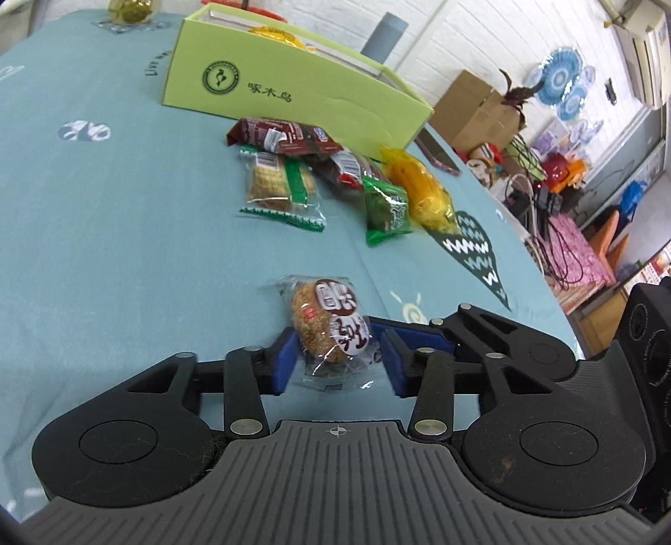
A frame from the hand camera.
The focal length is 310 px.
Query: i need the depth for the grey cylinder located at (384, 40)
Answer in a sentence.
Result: The estimated depth of the grey cylinder located at (384, 40) from the camera is 546 millimetres.
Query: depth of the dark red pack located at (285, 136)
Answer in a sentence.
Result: From the viewpoint of this photo, the dark red pack located at (285, 136) is 217 millimetres away.
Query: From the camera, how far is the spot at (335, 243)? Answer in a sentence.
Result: The z-distance from the camera to the spot at (335, 243) is 238 millimetres.
